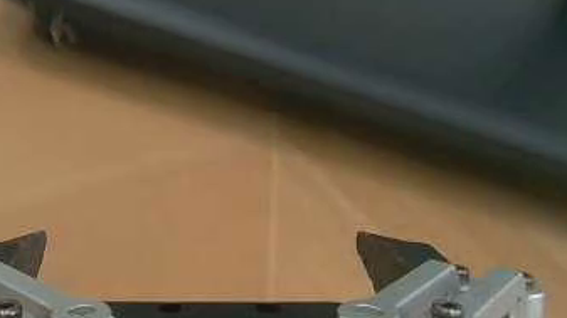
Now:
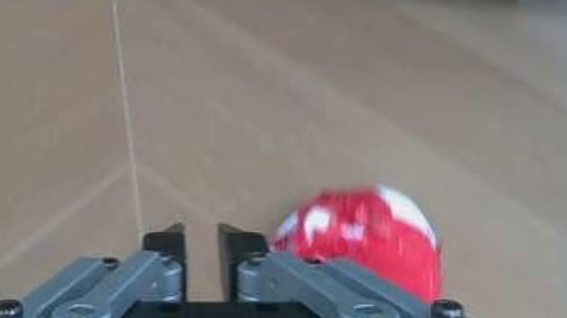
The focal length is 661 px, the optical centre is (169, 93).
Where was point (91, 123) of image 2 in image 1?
[234, 291]
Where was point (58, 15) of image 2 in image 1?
[222, 183]
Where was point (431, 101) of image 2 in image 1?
out of view
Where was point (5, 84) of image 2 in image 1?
[170, 238]
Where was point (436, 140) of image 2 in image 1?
out of view
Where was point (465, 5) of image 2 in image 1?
out of view
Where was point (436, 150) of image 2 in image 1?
out of view
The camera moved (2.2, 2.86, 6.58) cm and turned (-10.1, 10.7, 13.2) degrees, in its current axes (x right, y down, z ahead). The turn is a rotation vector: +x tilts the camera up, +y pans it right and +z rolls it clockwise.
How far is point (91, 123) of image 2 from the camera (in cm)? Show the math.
Same point in image 1: (234, 291)
Lens distortion: small
With the camera's turn undone = (234, 291) rotated by (10.1, -10.7, -13.2) degrees = (140, 164)
Disparity in x = 140 − 91 = 49 px
Pixels from centre = 140 − 169 = -29 px
Depth = (focal length × move right − pixels from centre × move ahead) ÷ disparity = (661 × 2.2 − (-29) × 6.58) ÷ 49 = (1454.2 − (-190.82)) ÷ 49 = 1645.02 ÷ 49 = 33.6 cm
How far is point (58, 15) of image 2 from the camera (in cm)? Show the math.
Same point in image 1: (222, 183)
Lens distortion: small
With the camera's turn undone = (222, 183) rotated by (10.1, -10.7, -13.2) degrees = (105, 66)
Disparity in y = 66 − 15 = 51 px
Pixels from centre = 66 − 93 = -27 px
Depth = (focal length × move down − pixels from centre × move ahead) ÷ disparity = (661 × 2.86 − (-27) × 6.58) ÷ 51 = (1890.46 − (-177.66)) ÷ 51 = 2068.12 ÷ 51 = 40.6 cm
